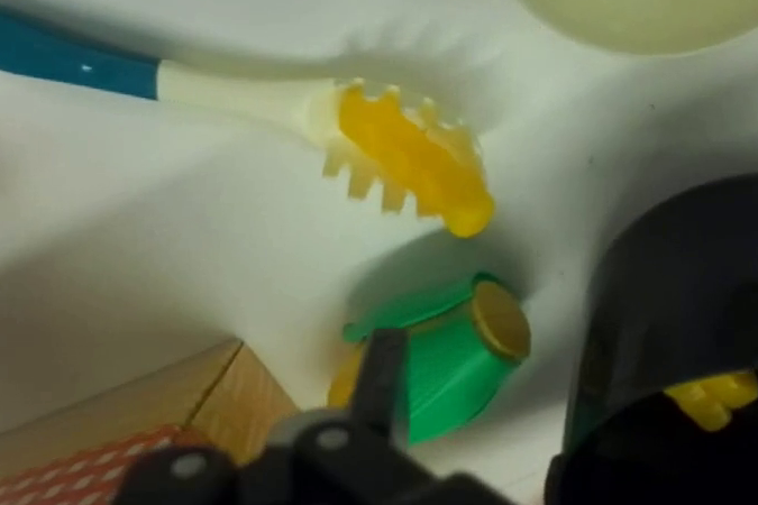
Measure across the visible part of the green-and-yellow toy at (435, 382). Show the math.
True size ~ 4.4 cm
Opposite edges: (405, 298), (452, 430)
Apparent size = sqrt((452 - 405)**2 + (430 - 298)**2) = 140 px
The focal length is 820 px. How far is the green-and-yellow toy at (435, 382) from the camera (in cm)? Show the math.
Depth = focal length * true size / apparent size = 820 * 4.4 / 140 = 25.8 cm
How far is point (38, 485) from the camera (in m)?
0.241
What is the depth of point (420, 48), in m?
0.231
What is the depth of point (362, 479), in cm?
10.6
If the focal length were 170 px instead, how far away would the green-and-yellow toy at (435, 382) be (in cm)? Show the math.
Depth = focal length * true size / apparent size = 170 * 4.4 / 140 = 5.3 cm
